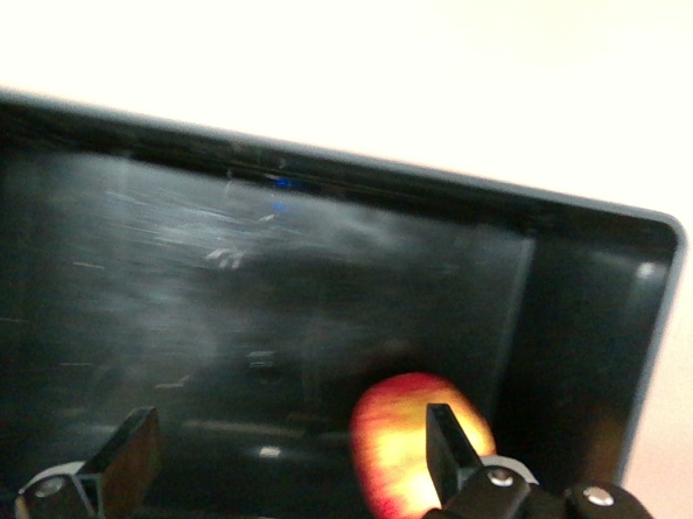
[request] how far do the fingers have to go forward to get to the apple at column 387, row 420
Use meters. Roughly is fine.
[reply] 0.07 meters
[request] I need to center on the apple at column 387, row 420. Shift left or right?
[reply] Right
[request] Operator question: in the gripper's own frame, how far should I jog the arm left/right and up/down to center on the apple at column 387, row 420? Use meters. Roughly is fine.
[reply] Right by 0.04 meters, then down by 0.04 meters
